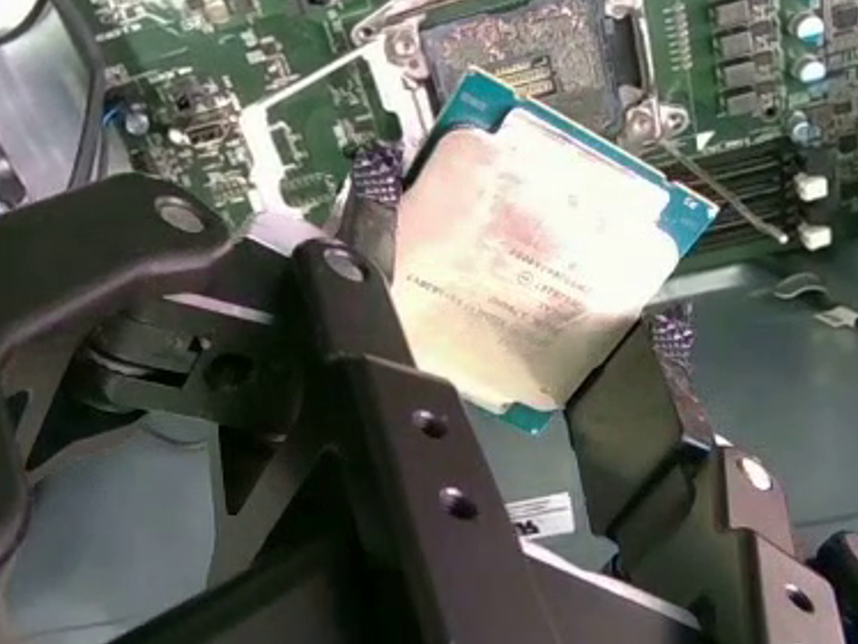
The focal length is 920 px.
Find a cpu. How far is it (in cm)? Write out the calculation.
Pixel: (544, 247)
Endpoints: (405, 192), (631, 324)
Size in pixels = √((631 − 405)² + (324 − 192)²) = 262 px
True size ≈ 4.2 cm
Depth = focal length × true size ÷ size in pixels = 920 × 4.2 ÷ 262 = 14.7 cm
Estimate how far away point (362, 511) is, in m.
0.079
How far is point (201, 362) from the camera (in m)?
0.103
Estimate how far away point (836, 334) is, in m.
0.305
